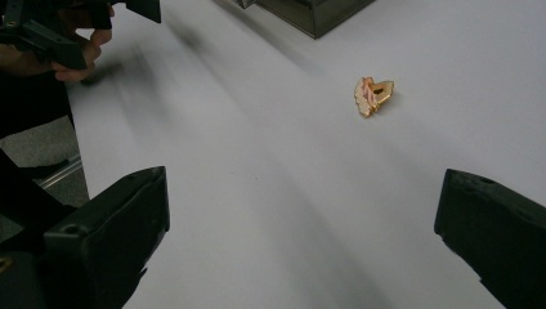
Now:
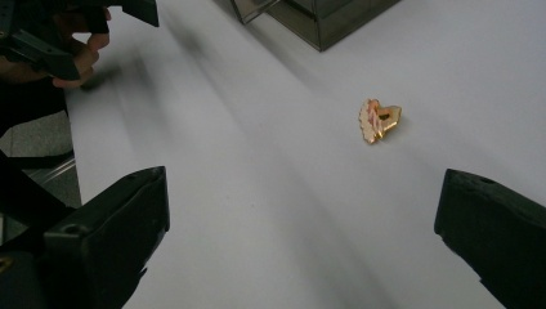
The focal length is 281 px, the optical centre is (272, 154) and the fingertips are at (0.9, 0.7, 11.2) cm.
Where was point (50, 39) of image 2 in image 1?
[58, 30]
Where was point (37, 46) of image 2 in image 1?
[47, 36]
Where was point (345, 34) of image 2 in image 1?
[338, 22]
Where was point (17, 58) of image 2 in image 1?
[26, 47]
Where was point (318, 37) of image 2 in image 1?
[313, 25]
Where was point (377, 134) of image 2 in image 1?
[372, 107]
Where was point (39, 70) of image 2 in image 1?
[44, 60]
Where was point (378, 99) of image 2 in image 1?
[372, 77]
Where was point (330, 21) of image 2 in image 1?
[323, 10]
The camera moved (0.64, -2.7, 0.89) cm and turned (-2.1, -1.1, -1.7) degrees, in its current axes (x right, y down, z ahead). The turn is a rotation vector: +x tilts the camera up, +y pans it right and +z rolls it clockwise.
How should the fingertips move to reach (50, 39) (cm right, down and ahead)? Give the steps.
Same point in image 1: (58, 30)
Lens distortion: small
Without the rotation = (58, 30) rotated by (2.1, 1.1, 1.7) degrees = (67, 13)
Disparity in y = 13 - 39 = -26 px
Pixels from centre = 13 - 154 = -141 px
Depth = (focal length * move down - pixels from centre * move ahead) / disparity = (281 * (-2.7) - (-141) * 0.89) / (-26) = (-758.7 - (-125.49)) / (-26) = -633.21 / (-26) = 24.4 cm
Right of the camera ≈ -19.5 cm
Down from the camera ≈ -10.1 cm
Offset = (right, down, depth) - fingertips = (-19.5, -10.1, 24.4) - (0.9, 0.7, 11.2) = (-20.4, -10.8, 13.2) cm
Between the fingers? no
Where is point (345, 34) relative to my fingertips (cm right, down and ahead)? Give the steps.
Same point in image 1: (338, 22)
Lens distortion: small
Without the rotation = (338, 22) rotated by (2.1, 1.1, 1.7) degrees = (349, 11)
Disparity in y = 11 - 34 = -23 px
Pixels from centre = 11 - 154 = -143 px
Depth = (focal length * move down - pixels from centre * move ahead) / disparity = (281 * (-2.7) - (-143) * 0.89) / (-23) = (-758.7 - (-127.27)) / (-23) = -631.43 / (-23) = 27.5 cm
Right of the camera ≈ 7.2 cm
Down from the camera ≈ -11.9 cm
Offset = (right, down, depth) - fingertips = (7.2, -11.9, 27.5) - (0.9, 0.7, 11.2) = (6.3, -12.6, 16.3) cm
Between the fingers? no
